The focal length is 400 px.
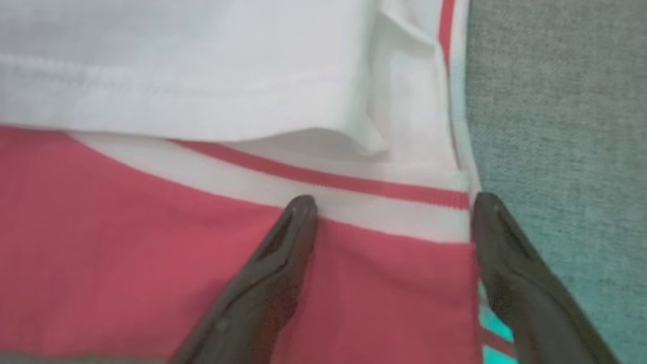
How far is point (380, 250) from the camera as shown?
0.096 meters

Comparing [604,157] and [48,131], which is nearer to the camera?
[604,157]

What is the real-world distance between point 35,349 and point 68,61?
78mm

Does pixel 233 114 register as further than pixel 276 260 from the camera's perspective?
Yes

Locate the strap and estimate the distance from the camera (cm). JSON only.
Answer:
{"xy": [139, 46], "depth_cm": 11.4}

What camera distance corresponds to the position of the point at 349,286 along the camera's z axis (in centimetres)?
9.9

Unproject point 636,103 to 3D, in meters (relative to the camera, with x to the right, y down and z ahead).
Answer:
(0.085, -0.021, 0.095)

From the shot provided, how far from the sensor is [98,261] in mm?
112

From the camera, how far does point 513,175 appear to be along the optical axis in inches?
3.87

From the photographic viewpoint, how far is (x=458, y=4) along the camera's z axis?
0.104m

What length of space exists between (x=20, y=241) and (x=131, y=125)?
0.143ft

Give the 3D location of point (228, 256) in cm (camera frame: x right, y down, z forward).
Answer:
(-2.4, 1.9, 10.5)

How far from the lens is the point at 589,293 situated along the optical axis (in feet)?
0.298

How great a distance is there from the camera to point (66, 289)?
113 millimetres

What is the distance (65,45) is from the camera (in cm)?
11.8

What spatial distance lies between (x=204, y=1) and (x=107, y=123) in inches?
1.64

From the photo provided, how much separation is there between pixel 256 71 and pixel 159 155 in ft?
0.117
